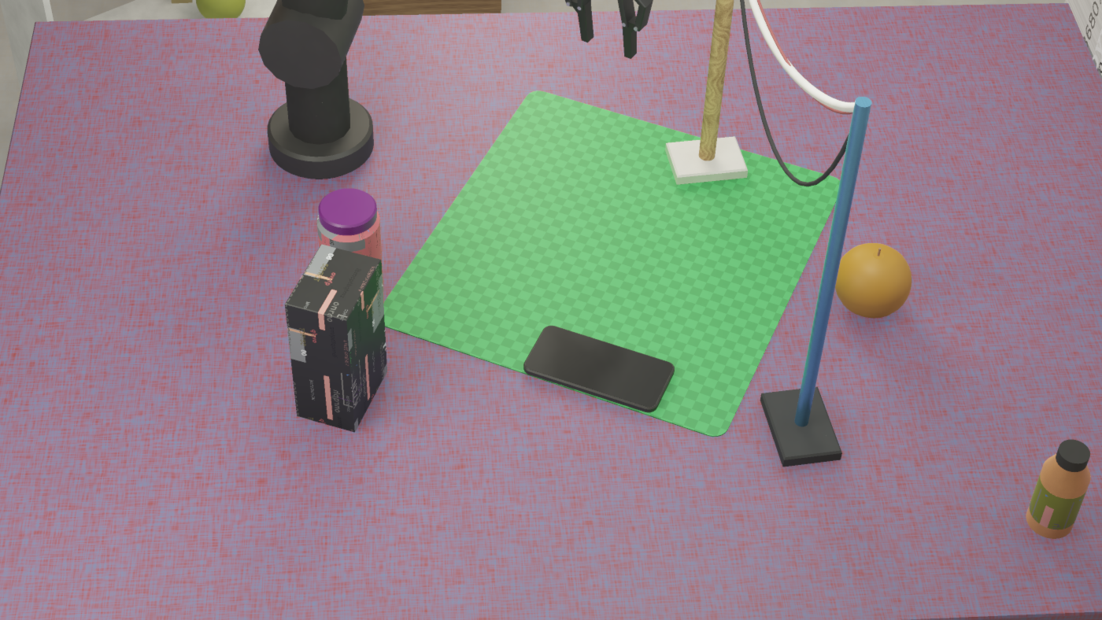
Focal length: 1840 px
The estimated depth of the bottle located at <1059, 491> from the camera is 1.77 m.
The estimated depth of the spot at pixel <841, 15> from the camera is 2.41 m.
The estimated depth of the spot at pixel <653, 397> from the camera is 1.92 m.
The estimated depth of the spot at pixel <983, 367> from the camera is 1.98 m.
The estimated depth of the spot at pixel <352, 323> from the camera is 1.79 m.
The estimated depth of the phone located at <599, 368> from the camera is 1.95 m.
